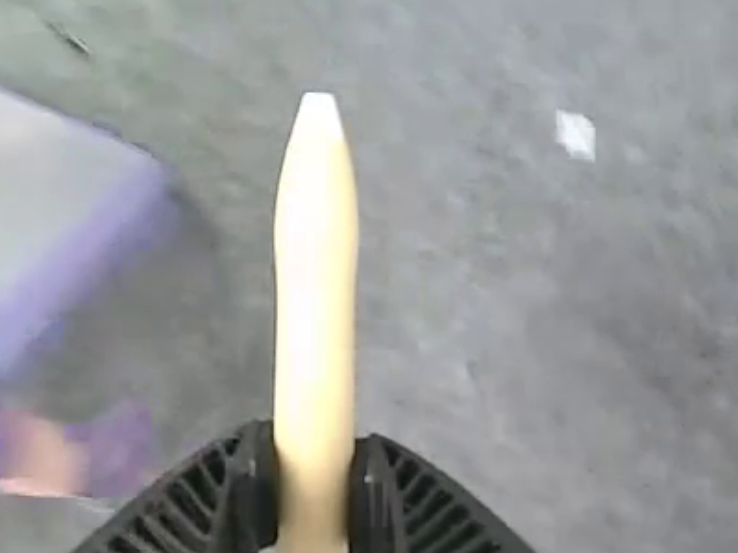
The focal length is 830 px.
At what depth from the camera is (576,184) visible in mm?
338

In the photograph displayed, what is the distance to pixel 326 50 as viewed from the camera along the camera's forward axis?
33.9 cm

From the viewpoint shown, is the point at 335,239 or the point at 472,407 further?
the point at 472,407

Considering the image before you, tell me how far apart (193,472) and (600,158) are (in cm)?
26.4

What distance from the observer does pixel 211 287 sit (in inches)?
12.50

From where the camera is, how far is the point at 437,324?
0.323m

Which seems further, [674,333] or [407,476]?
[674,333]

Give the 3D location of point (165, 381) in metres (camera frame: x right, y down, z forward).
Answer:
(-0.076, 0.039, 0.309)

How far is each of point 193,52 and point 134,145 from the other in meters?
0.044

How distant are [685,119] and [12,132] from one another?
0.267 m

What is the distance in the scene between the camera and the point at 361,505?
12.2 centimetres

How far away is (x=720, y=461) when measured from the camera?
322 millimetres

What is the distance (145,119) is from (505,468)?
0.193 metres

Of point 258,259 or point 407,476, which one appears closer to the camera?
point 407,476

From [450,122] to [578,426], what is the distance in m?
0.130

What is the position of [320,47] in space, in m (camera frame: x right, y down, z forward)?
(-0.019, -0.091, 0.339)

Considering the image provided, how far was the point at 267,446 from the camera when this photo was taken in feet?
0.411

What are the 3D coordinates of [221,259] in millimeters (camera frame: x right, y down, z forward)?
(-57, -6, 320)

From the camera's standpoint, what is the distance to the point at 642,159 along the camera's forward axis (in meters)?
0.342

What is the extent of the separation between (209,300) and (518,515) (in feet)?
0.468

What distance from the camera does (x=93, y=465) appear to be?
0.302m
